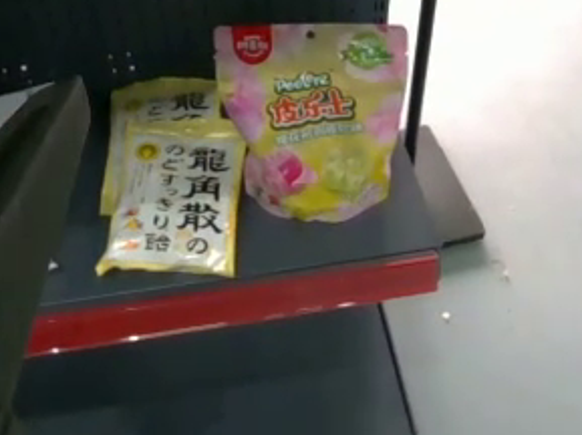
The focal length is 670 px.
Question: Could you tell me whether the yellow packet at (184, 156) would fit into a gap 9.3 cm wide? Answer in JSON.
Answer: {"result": false}

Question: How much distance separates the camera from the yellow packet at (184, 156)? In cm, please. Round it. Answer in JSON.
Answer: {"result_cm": 73}

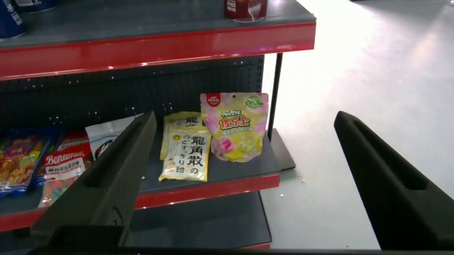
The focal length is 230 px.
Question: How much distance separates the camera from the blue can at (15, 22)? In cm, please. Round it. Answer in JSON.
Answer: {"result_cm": 33}

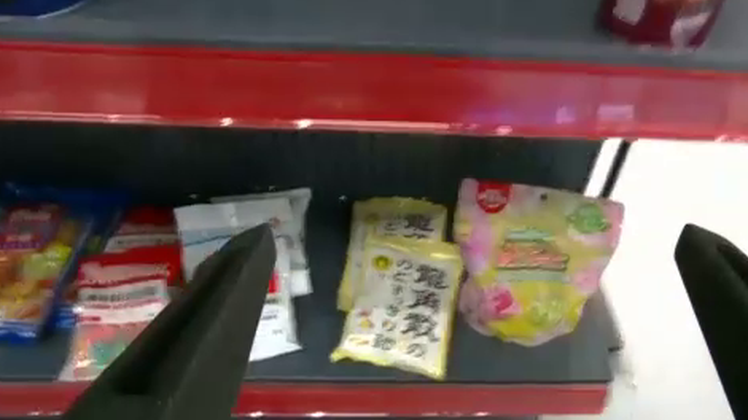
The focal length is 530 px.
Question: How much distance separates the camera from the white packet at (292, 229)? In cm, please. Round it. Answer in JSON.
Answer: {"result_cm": 70}

